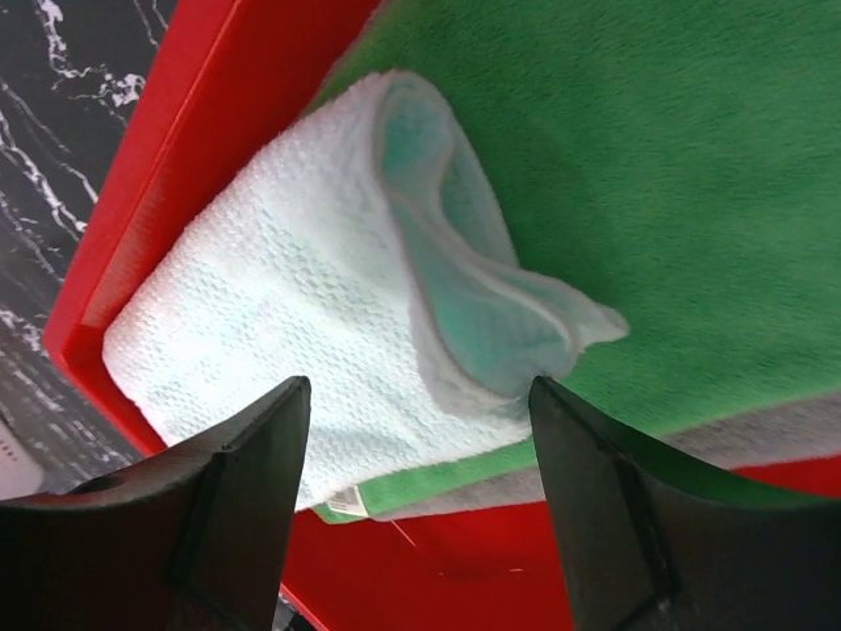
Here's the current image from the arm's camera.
In this image, how far are the gripper's fingertips from the green towel at pixel column 655, row 138 (cm)?
approx 8.8 cm
Euclidean distance, fingertips → the red tray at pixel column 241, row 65 (cm)?
Around 9.7 cm, I'd say.
State the distance between the gripper fingertips and the barcode label. I need it in cm.
The fingertips are 14.4 cm from the barcode label.
